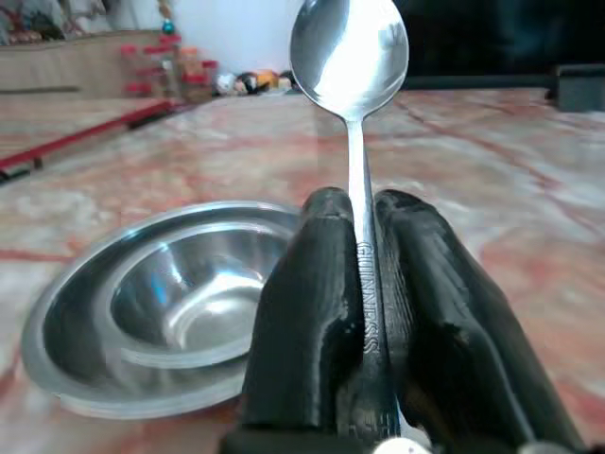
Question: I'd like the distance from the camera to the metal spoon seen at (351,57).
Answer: Estimated at 12.6 centimeters.

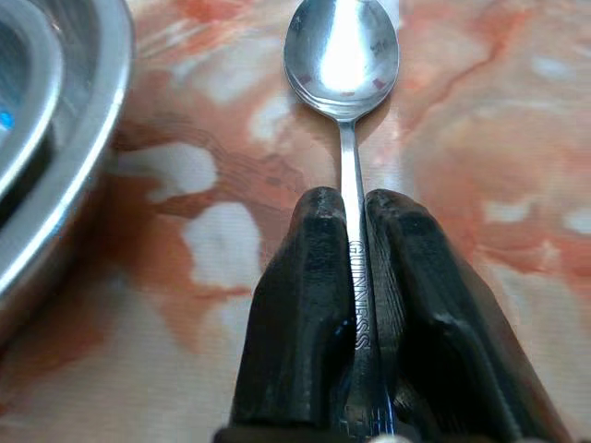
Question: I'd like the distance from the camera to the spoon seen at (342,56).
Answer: Estimated at 12.2 centimeters.

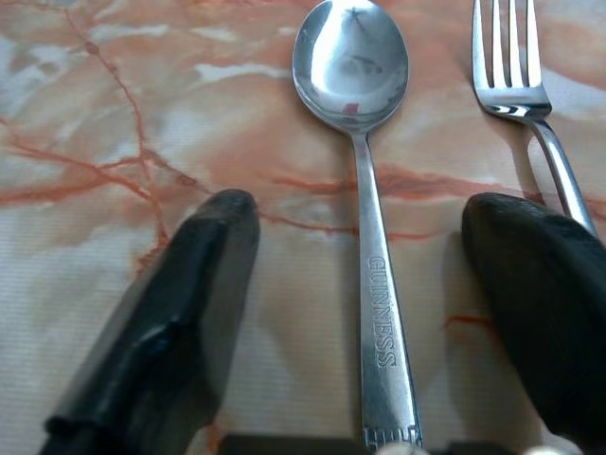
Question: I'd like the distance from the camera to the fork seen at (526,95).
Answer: Estimated at 12.9 centimeters.

